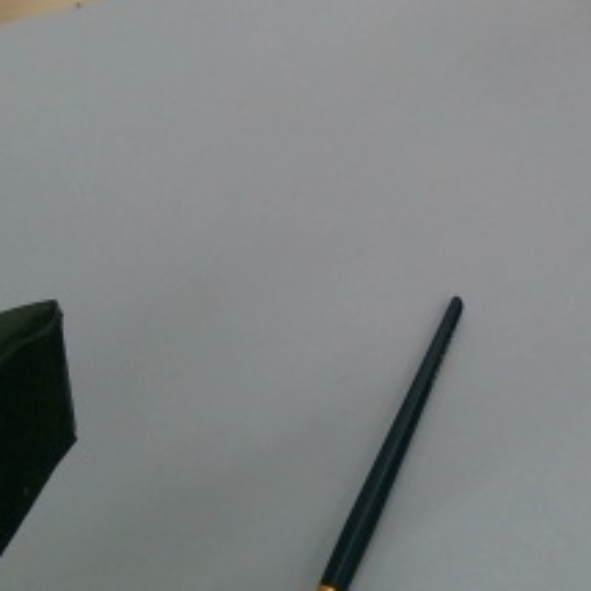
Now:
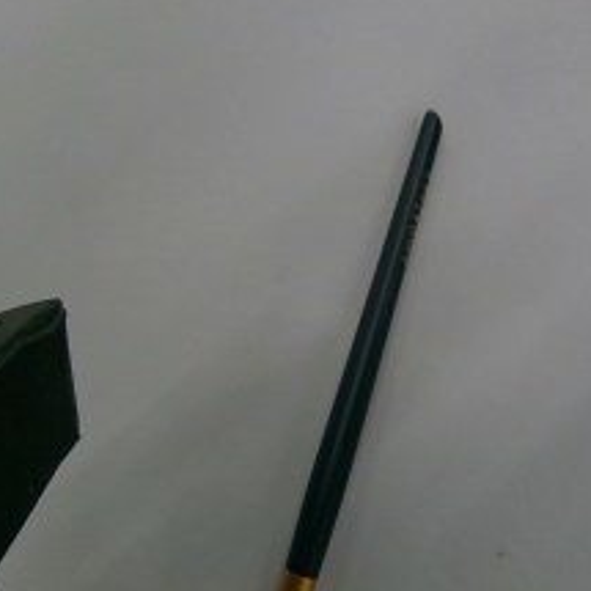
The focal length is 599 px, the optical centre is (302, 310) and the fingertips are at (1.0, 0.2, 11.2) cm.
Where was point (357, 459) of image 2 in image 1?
[388, 505]
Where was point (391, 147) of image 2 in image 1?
[422, 317]
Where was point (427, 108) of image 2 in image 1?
[453, 295]
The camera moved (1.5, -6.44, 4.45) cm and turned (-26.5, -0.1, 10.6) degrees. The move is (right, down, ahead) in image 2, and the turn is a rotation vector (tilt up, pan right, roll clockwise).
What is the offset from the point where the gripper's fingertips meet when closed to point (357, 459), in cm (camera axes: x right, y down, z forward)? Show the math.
In image 1: (388, 505)
Lens distortion: small
Without the rotation = (388, 505) rotated by (26.5, 0.1, -10.6) degrees = (394, 204)
Parallax in y = 204 - 459 = -255 px
Pixels from centre = 204 - 310 = -106 px
Depth = (focal length · move down - pixels from centre · move ahead) / parallax = (599 · (-6.44) - (-106) · 4.45) / (-255) = (-3857.56 - (-471.7)) / (-255) = -3385.86 / (-255) = 13.3 cm
Right of the camera = (x - centre x) · depth / focal length = (357 - 302) · 13.3 / 599 = 1.2 cm
Down from the camera = (y - centre y) · depth / focal length = (459 - 310) · 13.3 / 599 = 3.3 cm
From the fingertips = (right, down, depth) - fingertips = (1.2, 3.3, 13.3) - (1.0, 0.2, 11.2) = (0.2, 3.1, 2.1) cm
Would the fingertips close on that exact spot? no
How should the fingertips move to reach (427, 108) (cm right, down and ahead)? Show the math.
In image 1: (453, 295)
Lens distortion: small
Without the rotation = (453, 295) rotated by (26.5, 0.1, -10.6) degrees = (441, -40)
Parallax in y = -40 - 108 = -148 px
Pixels from centre = -40 - 310 = -350 px
Depth = (focal length · move down - pixels from centre · move ahead) / parallax = (599 · (-6.44) - (-350) · 4.45) / (-148) = (-3857.56 - (-1557.5)) / (-148) = -2300.06 / (-148) = 15.5 cm
Right of the camera = (x - centre x) · depth / focal length = (427 - 302) · 15.5 / 599 = 3.2 cm
Down from the camera = (y - centre y) · depth / focal length = (108 - 310) · 15.5 / 599 = -5.2 cm
From the fingertips = (right, down, depth) - fingertips = (3.2, -5.2, 15.5) - (1.0, 0.2, 11.2) = (2.2, -5.4, 4.3) cm
Would the fingertips close on that exact spot? no
